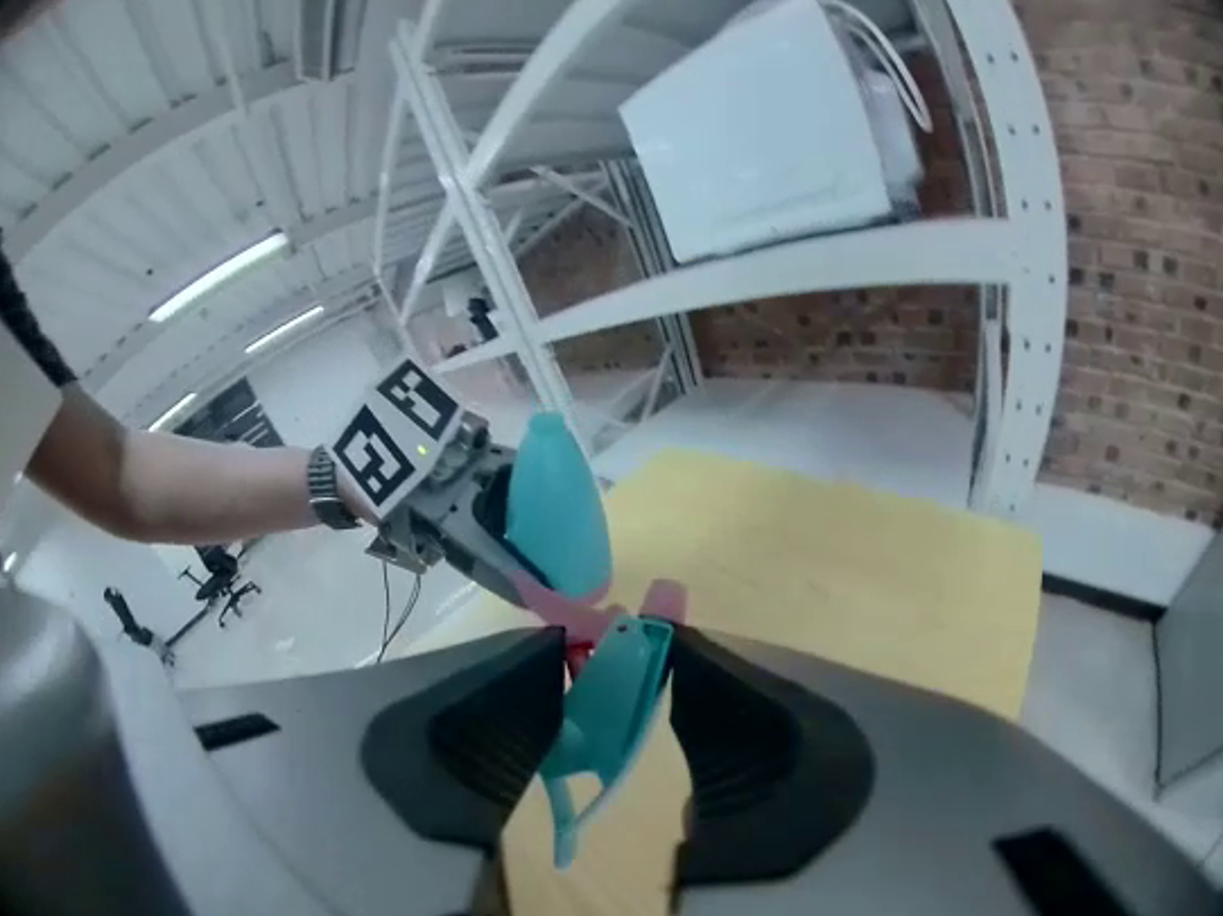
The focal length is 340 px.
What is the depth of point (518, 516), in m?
0.22
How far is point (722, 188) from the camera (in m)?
0.34
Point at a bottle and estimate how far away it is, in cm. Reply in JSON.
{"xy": [557, 496], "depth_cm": 21.4}
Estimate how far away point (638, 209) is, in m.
1.04
